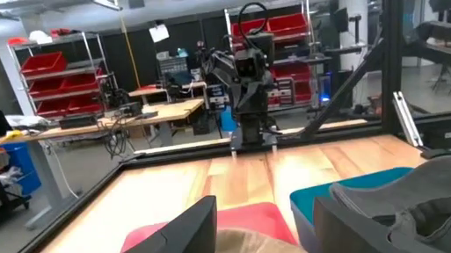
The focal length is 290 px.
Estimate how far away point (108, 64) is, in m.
5.050
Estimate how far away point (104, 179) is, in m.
0.706
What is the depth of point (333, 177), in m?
0.566
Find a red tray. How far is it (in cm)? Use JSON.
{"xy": [49, 62], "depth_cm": 498.1}
